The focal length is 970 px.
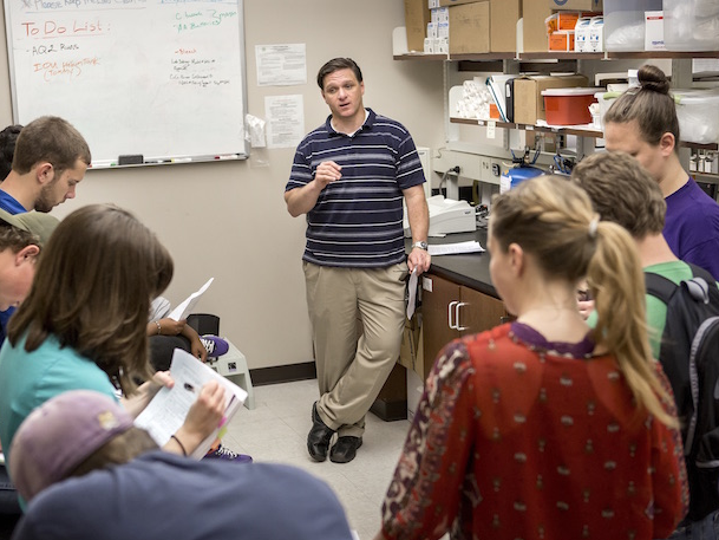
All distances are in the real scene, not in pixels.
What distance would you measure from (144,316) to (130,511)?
0.66 metres

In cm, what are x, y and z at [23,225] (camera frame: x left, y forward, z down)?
(85, 243, -11)

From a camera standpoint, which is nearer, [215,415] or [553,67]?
[215,415]

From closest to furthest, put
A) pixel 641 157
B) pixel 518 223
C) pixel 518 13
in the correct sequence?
pixel 518 223 → pixel 641 157 → pixel 518 13

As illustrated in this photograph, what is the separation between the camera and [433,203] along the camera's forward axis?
4.82 meters

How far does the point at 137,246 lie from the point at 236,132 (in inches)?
137

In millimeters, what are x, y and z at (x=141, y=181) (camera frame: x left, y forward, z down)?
(1125, 4959, -456)

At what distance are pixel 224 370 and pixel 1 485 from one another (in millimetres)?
2124

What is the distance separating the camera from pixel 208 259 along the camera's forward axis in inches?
203

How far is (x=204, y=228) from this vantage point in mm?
5137

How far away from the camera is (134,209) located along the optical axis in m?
5.00

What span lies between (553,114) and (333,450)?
1.75 m

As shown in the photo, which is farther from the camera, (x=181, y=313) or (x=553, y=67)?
(x=553, y=67)

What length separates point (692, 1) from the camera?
3.25 meters

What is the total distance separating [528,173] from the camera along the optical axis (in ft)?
14.7

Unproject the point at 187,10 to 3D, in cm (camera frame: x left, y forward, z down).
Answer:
(87, 488, -131)

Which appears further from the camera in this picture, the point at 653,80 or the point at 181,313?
the point at 181,313

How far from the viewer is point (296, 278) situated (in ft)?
17.6

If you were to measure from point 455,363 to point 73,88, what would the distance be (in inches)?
148

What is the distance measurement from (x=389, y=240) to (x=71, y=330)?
2.66 meters

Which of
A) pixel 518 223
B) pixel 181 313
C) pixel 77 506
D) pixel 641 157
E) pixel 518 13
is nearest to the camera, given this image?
pixel 77 506

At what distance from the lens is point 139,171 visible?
495 cm

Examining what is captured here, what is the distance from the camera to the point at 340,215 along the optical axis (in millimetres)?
4224
